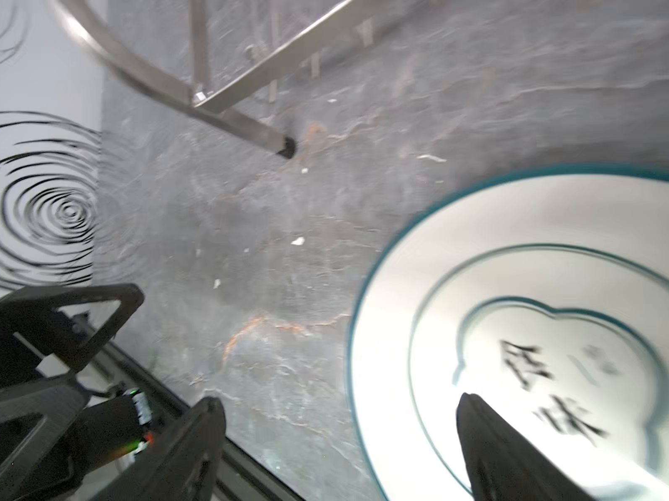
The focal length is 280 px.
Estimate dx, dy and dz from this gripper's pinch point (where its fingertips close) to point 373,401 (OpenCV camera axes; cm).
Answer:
(2.4, 3.8, 7.9)

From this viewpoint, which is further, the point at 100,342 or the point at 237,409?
the point at 237,409

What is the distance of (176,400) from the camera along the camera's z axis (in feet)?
1.085

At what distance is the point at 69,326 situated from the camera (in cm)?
21.0

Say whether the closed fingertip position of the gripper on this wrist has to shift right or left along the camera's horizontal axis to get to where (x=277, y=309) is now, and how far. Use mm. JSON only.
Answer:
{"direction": "left", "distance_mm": 50}

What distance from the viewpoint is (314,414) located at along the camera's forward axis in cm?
21.8

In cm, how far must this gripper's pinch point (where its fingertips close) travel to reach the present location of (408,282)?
9.6

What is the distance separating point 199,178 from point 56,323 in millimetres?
172

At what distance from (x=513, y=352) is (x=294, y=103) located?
0.744 ft

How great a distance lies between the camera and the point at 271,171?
9.75 inches

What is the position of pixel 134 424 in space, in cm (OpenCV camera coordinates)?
(-23.5, 19.2, 33.4)

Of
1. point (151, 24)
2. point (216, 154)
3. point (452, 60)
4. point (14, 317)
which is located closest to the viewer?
point (452, 60)

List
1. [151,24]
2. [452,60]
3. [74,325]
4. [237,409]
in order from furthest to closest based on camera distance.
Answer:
[151,24] → [237,409] → [74,325] → [452,60]

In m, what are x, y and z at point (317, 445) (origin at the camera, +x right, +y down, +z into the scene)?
(-0.013, 0.141, 0.217)

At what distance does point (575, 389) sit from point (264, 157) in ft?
0.842

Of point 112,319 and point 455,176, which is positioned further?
point 112,319

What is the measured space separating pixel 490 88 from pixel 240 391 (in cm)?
29.6

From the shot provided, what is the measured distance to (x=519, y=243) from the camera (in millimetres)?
144

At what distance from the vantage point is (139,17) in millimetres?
406

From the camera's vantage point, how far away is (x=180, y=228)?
334mm

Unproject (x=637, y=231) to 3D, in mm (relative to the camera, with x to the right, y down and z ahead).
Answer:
(132, -8, 119)

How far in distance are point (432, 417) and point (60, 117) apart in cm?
69.8

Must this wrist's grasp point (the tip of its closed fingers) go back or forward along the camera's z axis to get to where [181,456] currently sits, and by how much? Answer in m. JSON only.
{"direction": "back", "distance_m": 0.024}

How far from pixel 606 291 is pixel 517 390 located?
61mm

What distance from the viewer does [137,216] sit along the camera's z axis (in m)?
0.399

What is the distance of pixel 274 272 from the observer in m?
0.244

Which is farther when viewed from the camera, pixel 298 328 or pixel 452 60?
pixel 298 328
